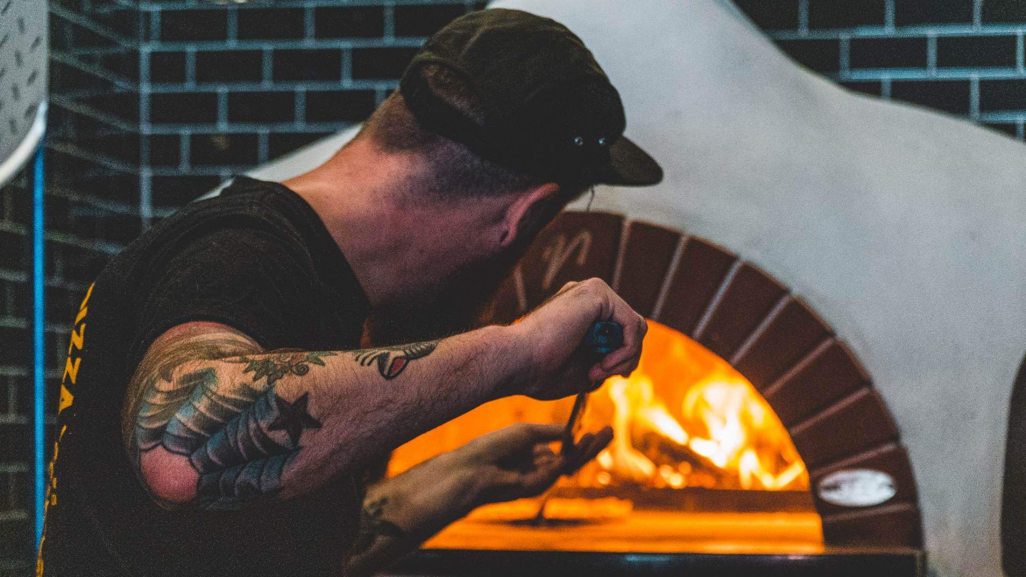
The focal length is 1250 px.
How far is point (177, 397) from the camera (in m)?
1.201
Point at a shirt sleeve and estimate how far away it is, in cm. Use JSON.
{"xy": [226, 288], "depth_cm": 124.8}
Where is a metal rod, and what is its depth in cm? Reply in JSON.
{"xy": [38, 339], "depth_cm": 188.2}
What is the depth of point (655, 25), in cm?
231.7
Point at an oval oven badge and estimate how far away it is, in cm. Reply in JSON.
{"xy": [857, 488], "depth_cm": 218.7}
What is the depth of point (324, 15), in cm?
252.5
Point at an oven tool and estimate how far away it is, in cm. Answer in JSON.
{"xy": [593, 347], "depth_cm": 137.2}
